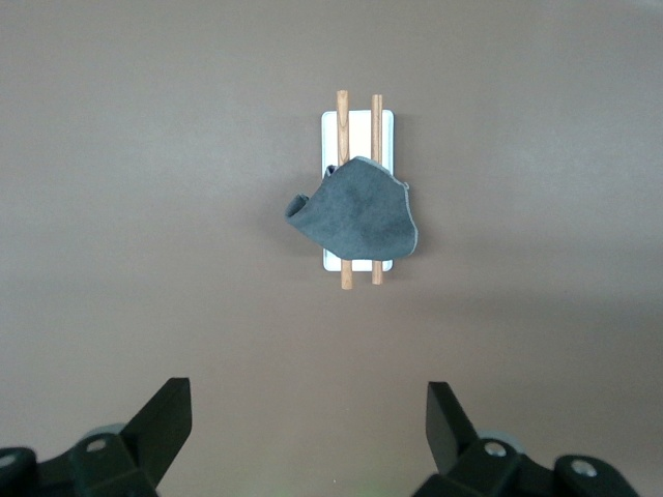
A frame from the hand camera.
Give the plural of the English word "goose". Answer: Geese
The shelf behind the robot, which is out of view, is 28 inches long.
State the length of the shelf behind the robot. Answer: The shelf behind the robot is 28 inches long.
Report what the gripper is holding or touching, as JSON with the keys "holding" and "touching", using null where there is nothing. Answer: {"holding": null, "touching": null}
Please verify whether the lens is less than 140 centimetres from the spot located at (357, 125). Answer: Yes
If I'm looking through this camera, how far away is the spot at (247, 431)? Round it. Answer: 68 centimetres
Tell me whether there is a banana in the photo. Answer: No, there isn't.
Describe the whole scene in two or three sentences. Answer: A blue-grey cloth is draped over two wooden sticks, which lie across a white rectangular object with rounded corners. They rest on a plain, greyish-beige surface with little else on it. Two black gripper fingers reach in from the bottom corners of the view.
